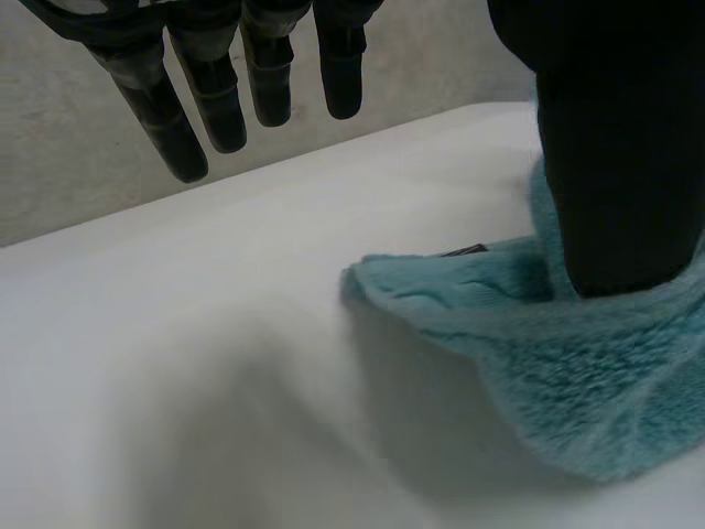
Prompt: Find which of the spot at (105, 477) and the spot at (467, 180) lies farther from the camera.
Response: The spot at (467, 180)

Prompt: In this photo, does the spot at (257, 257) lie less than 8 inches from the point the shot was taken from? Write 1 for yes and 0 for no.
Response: 0

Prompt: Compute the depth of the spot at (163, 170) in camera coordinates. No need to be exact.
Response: 25 inches

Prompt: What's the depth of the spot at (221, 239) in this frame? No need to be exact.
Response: 19 inches

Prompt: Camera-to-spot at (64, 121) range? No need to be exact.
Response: 21 inches

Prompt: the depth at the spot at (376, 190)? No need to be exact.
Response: 22 inches

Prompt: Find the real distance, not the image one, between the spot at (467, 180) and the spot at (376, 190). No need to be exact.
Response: 5 inches

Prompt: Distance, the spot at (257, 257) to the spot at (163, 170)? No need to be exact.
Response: 11 inches

